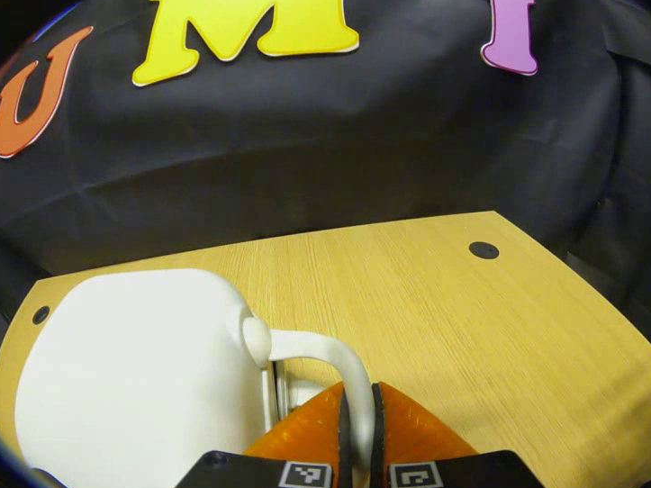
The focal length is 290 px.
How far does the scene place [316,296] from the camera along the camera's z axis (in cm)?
34.5

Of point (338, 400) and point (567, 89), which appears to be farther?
point (567, 89)

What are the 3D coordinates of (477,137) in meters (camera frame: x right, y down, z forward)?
(0.253, -0.218, 0.413)

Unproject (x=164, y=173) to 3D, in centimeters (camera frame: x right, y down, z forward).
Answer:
(-24.9, -12.5, 37.5)

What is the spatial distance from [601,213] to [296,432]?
0.772 meters

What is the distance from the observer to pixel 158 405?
10.3cm

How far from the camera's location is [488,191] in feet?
1.594

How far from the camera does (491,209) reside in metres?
0.513

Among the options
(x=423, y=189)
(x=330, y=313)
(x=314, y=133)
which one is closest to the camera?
(x=330, y=313)

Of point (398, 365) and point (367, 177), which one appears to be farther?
point (367, 177)

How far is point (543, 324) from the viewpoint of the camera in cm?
25.3

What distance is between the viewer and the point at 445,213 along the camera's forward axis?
50.6cm

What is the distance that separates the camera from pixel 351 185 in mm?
444

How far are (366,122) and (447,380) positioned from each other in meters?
0.388

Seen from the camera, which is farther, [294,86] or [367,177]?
[367,177]

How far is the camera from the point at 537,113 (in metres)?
0.382

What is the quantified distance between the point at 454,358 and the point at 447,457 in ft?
0.671

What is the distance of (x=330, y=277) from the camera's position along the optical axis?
1.232 ft

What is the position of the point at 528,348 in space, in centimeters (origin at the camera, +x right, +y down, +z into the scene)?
(21.6, 12.7, 23.1)

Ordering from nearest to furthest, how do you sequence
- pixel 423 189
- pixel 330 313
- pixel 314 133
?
1. pixel 330 313
2. pixel 314 133
3. pixel 423 189

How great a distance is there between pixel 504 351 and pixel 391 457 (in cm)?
24.0

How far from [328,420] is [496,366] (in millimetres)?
218

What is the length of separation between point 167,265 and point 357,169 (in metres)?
0.363
